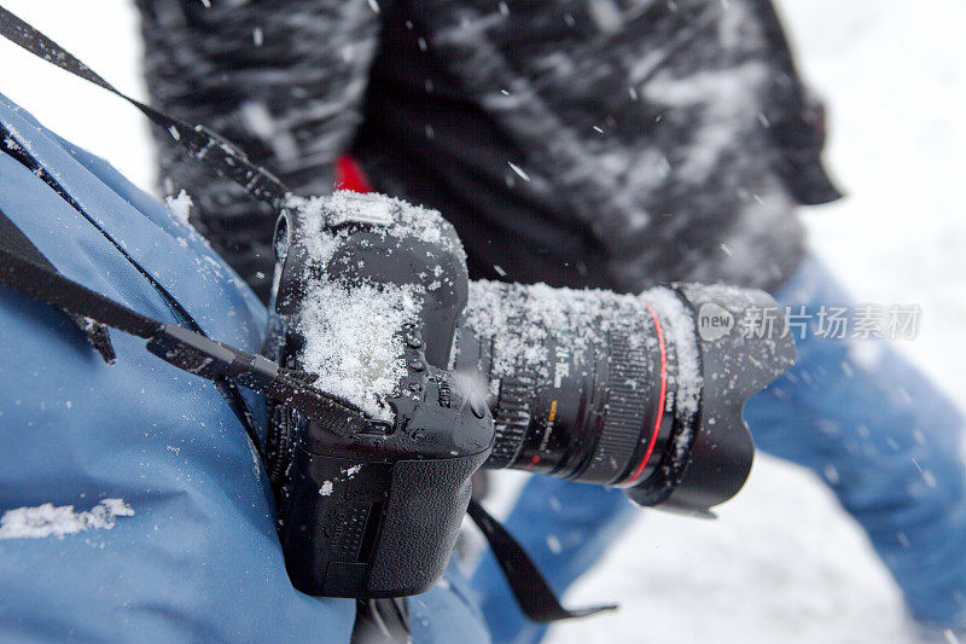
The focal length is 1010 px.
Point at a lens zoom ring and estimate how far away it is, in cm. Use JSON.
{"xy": [621, 411], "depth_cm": 45.6}
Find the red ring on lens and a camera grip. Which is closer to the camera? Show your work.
Red ring on lens: at (662, 399), depth ≈ 45.7 cm
Camera grip: at (373, 523), depth ≈ 36.6 cm
Depths: 36.6 < 45.7
Closer to the camera: camera grip
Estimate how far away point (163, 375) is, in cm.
33.8
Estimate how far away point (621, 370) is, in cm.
45.6
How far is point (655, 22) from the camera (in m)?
0.611
